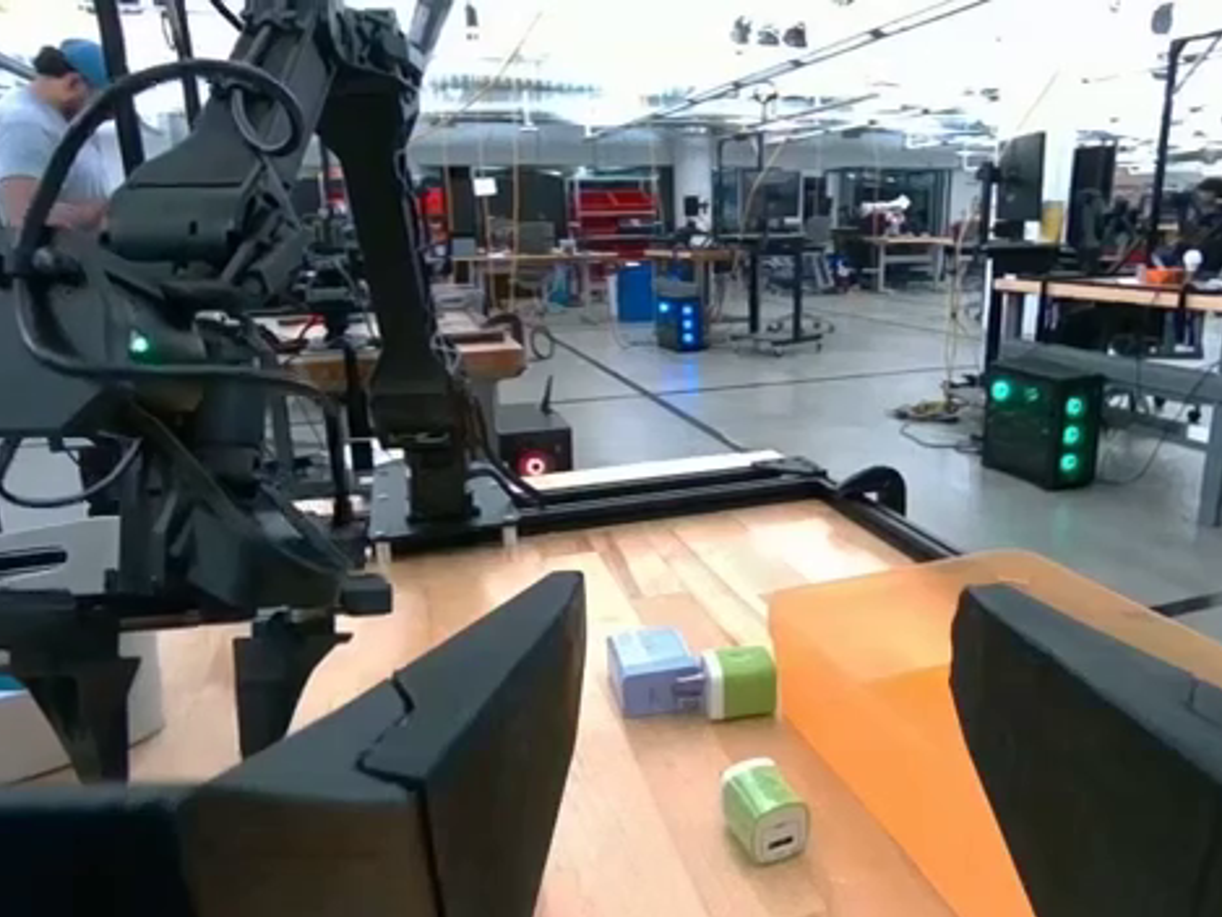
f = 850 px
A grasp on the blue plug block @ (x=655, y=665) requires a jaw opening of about 5.1 centimetres.
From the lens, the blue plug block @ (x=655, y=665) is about 48.4 centimetres away.
